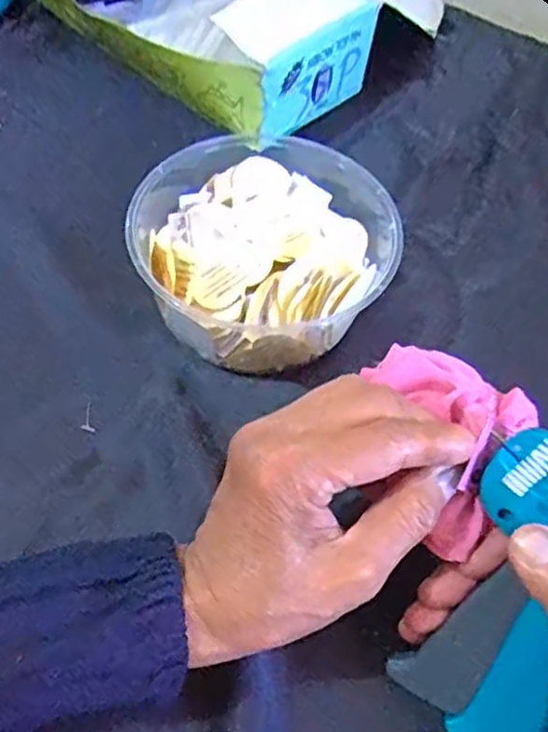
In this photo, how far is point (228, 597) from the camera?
0.806 ft

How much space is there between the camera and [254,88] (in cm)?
48.6

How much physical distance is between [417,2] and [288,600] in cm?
53.4

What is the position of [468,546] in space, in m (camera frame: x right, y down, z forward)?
(0.076, 0.071, 0.273)

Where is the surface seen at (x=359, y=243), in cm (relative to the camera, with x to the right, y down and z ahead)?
(4.7, -6.7, 41.7)

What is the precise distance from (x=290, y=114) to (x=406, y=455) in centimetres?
33.2

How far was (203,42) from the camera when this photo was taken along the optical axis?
0.55 m

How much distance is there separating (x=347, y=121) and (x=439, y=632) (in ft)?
1.26

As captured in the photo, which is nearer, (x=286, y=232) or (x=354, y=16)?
(x=286, y=232)

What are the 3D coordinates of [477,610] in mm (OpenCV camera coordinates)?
(81, 99, 276)

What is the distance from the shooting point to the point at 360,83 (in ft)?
1.81

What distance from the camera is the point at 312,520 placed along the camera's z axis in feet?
0.81

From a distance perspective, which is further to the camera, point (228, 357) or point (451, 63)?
point (451, 63)

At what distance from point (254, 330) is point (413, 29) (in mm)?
350

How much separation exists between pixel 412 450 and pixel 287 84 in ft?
1.07

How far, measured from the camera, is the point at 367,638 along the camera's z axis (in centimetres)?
30.8

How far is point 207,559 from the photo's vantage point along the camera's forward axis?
25.3 centimetres

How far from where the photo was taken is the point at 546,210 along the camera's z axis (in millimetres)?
503

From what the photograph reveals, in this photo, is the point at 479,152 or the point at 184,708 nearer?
the point at 184,708

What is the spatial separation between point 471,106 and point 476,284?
0.554 feet

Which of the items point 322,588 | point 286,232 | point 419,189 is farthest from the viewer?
point 419,189

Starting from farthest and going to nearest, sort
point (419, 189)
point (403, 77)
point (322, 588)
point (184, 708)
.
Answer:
point (403, 77) > point (419, 189) > point (184, 708) > point (322, 588)

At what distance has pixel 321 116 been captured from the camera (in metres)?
0.54
